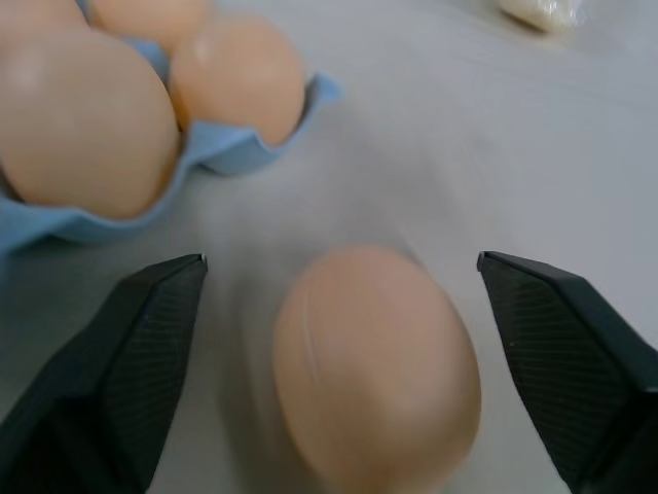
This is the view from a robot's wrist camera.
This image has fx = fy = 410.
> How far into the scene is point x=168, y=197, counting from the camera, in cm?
10 centimetres
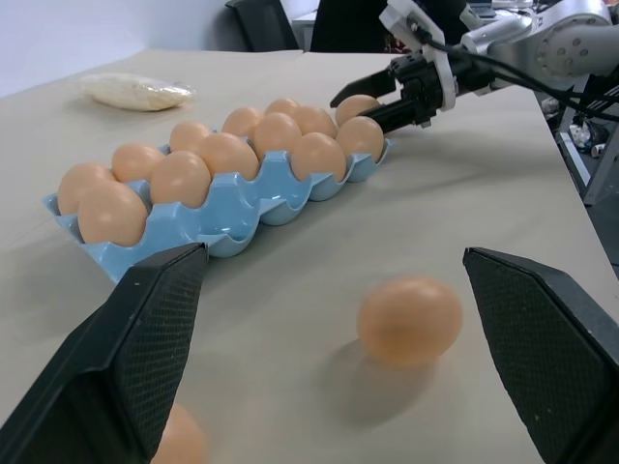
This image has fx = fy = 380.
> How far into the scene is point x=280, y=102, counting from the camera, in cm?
34 centimetres
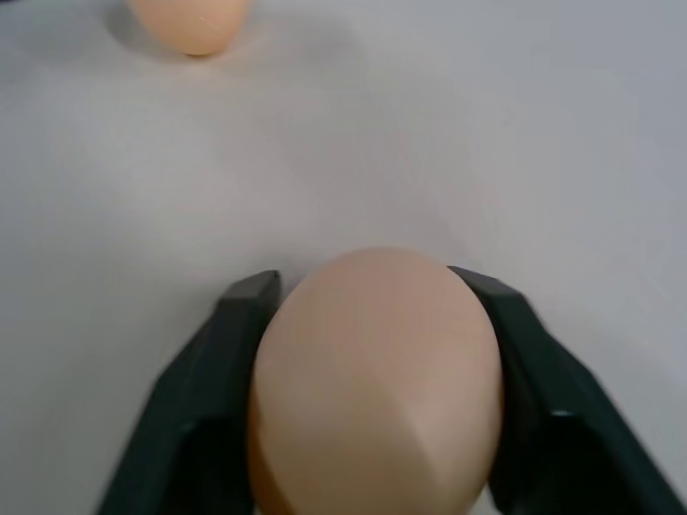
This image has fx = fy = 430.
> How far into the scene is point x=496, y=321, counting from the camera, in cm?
7 centimetres
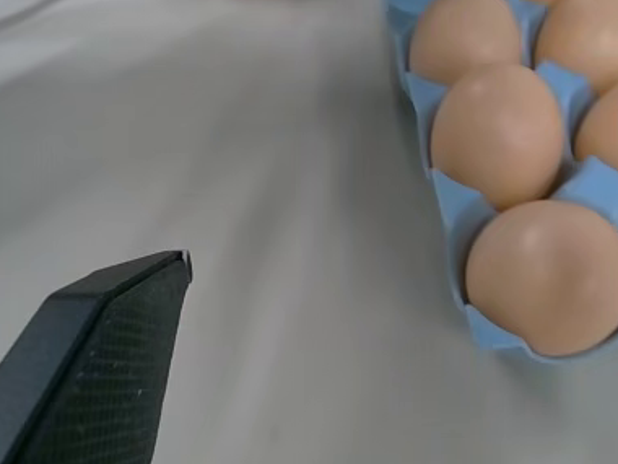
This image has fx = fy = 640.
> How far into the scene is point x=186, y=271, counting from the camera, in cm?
11 centimetres
